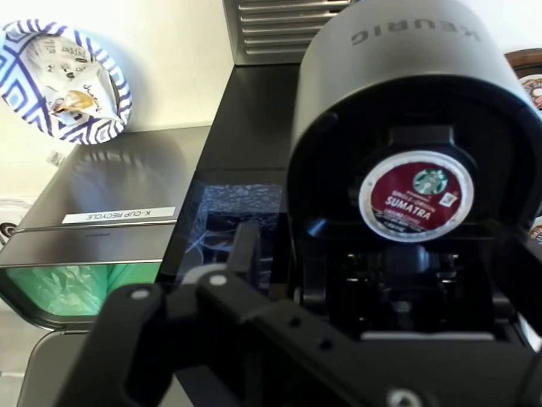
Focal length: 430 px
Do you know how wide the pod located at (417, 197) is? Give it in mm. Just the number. 51
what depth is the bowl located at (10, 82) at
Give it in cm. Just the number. 48.5
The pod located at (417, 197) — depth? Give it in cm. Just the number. 19.4
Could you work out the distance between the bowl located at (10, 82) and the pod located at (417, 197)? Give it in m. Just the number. 0.490
